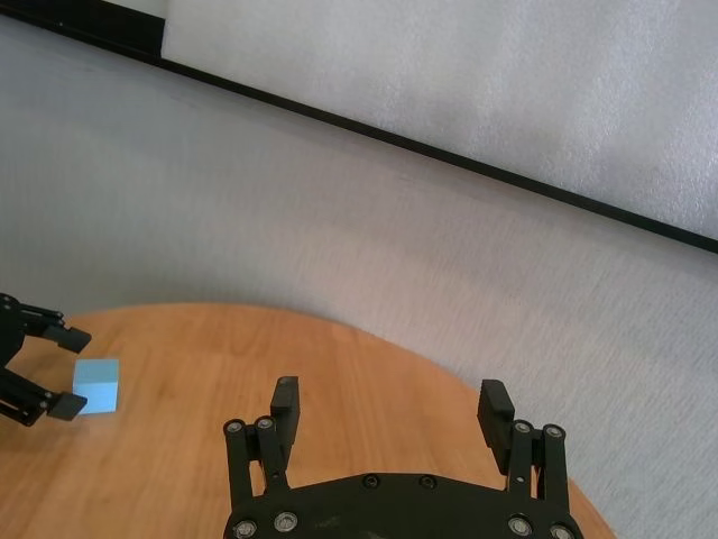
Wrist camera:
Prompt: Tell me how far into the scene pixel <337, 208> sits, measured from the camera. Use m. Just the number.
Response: 0.55

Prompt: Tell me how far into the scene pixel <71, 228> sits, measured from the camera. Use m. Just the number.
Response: 0.72

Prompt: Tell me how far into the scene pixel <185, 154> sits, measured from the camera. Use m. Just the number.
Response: 0.60

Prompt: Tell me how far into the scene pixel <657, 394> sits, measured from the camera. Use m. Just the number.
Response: 0.48

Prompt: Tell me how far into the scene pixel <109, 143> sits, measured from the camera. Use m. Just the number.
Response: 0.64

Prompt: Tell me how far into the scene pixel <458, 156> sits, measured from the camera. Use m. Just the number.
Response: 0.46

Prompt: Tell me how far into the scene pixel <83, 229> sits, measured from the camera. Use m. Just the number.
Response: 0.71

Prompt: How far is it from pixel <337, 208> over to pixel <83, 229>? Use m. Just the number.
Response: 0.45

